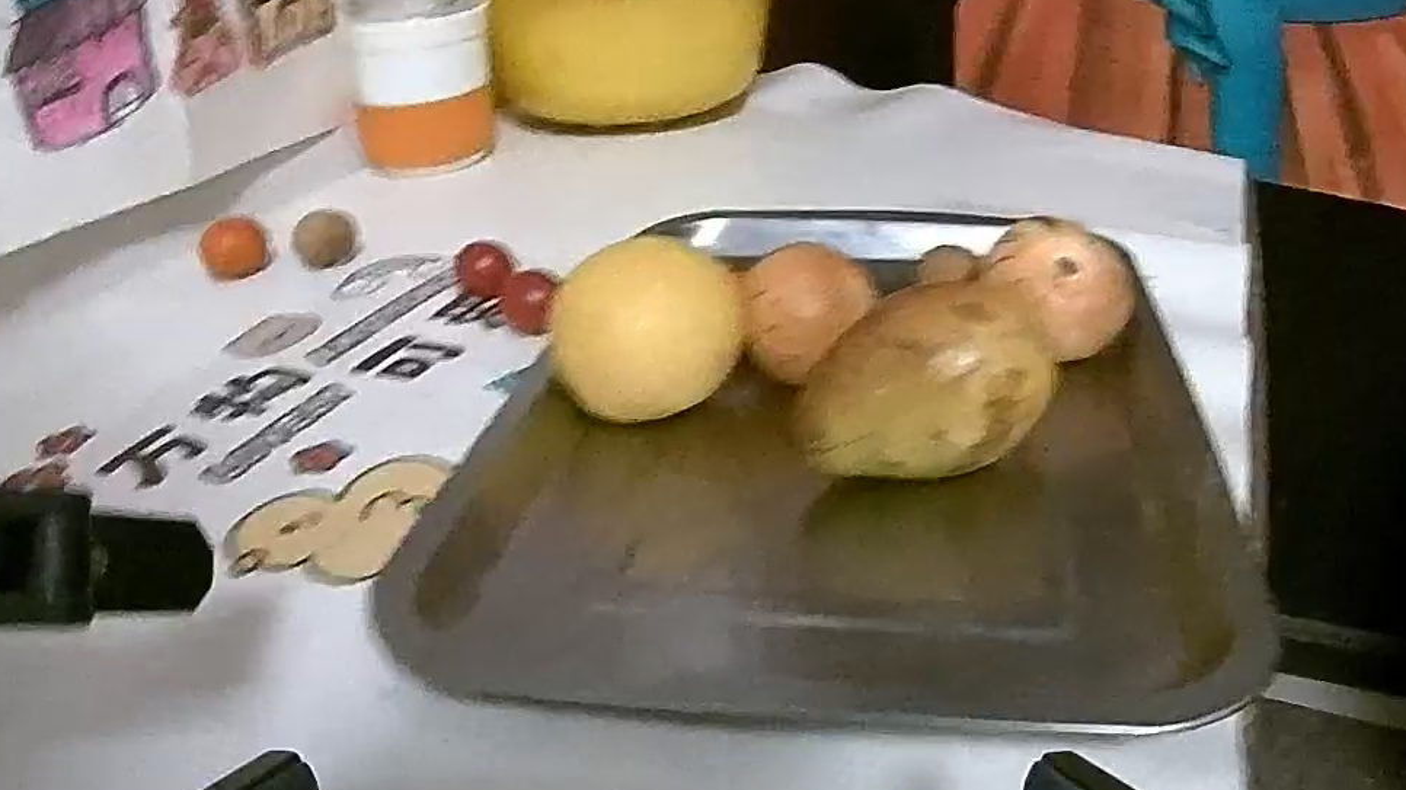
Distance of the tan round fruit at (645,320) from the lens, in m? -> 0.309 meters
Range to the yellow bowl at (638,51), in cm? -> 58.9 centimeters
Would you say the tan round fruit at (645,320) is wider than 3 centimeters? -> yes
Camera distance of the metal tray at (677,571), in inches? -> 10.6 inches
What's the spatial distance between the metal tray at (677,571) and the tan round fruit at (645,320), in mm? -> 80 millimeters
